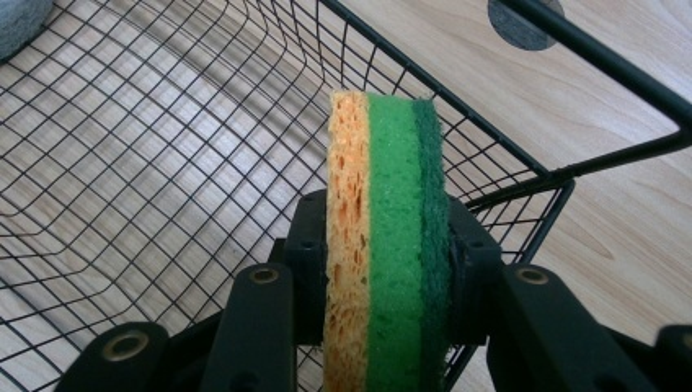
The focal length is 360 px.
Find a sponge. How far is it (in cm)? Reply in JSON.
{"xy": [387, 267], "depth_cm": 7.1}
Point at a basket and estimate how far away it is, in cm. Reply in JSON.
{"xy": [164, 93], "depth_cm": 18.0}
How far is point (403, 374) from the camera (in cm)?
7.0
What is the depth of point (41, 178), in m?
0.17
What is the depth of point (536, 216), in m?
0.19
